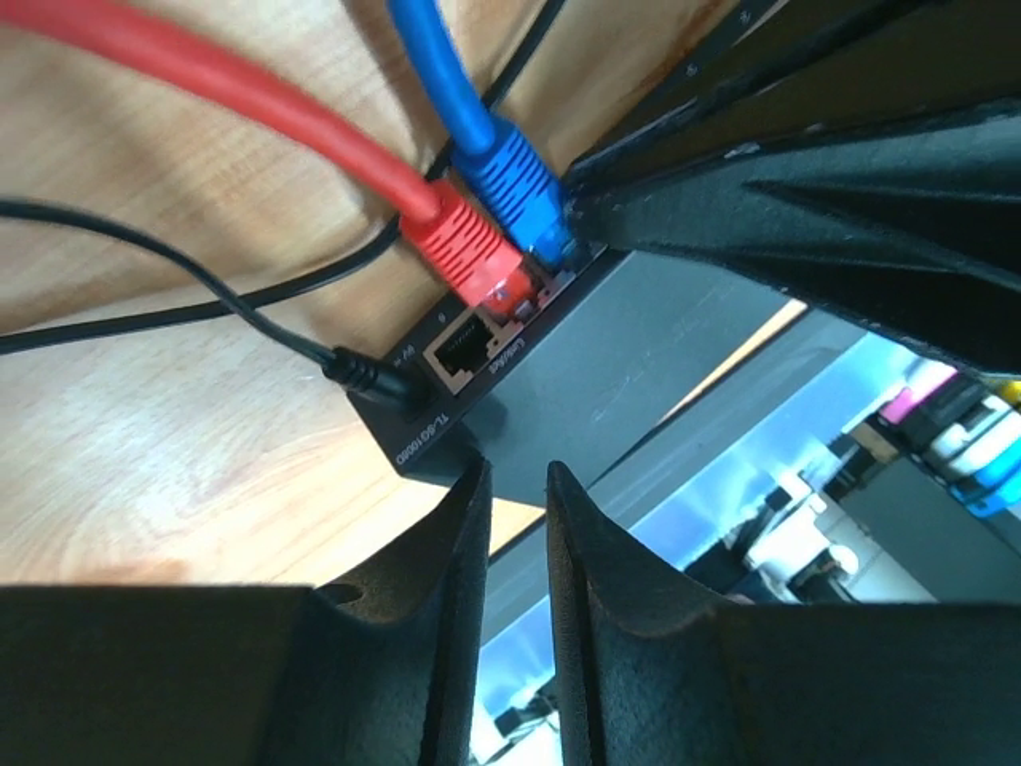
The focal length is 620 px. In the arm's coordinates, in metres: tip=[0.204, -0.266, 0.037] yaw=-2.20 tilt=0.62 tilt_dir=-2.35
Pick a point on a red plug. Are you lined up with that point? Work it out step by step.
Red plug: at (476, 262)
Going straight down, the gripper lands at: (504, 458)
Gap right in the picture: about 0.001 m
Gap up in the picture: about 0.056 m
Picture right, in the arm's axes = (cos(yaw), sin(yaw)) = (cos(-2.20), sin(-2.20)) = (-0.589, -0.808)
Picture up, in the arm's axes = (-sin(yaw), cos(yaw)) = (0.808, -0.589)
Move = gap right * picture right + gap up * picture up = 0.001 * (-0.589, -0.808) + 0.056 * (0.808, -0.589) = (0.045, -0.034) m
Goal = tip + move = (0.204, -0.266) + (0.045, -0.034) = (0.249, -0.300) m
Length of the move = sqrt(0.045^2 + (-0.034)^2) = 0.056 m
Lined up (within 0.02 m)? 0.056 >= 0.02, so no
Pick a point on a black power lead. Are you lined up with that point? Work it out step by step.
Black power lead: at (83, 331)
Going straight down, the gripper lands at: (504, 458)
Gap right in the picture: about -0.058 m
Gap up in the picture: about 0.065 m
Picture right, in the arm's axes = (cos(yaw), sin(yaw)) = (cos(-2.20), sin(-2.20)) = (-0.589, -0.808)
Picture up, in the arm's axes = (-sin(yaw), cos(yaw)) = (0.808, -0.589)
Move = gap right * picture right + gap up * picture up = -0.058 * (-0.589, -0.808) + 0.065 * (0.808, -0.589) = (0.087, 0.009) m
Goal = tip + move = (0.204, -0.266) + (0.087, 0.009) = (0.291, -0.257) m
Length of the move = sqrt(0.087^2 + 0.009^2) = 0.087 m
Lined up (within 0.02 m)? 0.087 >= 0.02, so no
